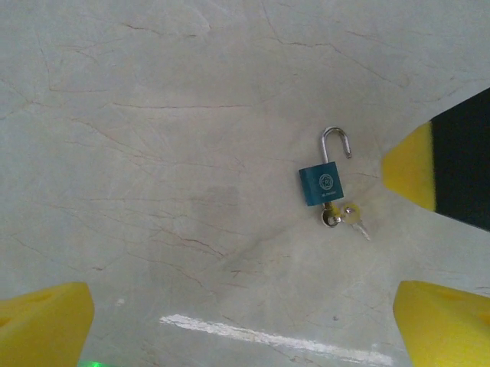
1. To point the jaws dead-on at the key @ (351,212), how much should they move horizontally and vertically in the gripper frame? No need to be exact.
7 cm right, then 3 cm down
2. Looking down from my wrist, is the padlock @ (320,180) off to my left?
no
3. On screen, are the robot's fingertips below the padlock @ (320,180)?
yes
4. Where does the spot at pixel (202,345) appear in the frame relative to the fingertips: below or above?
below
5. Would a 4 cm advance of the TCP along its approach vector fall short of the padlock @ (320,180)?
yes
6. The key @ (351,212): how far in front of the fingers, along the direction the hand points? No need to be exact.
10 cm
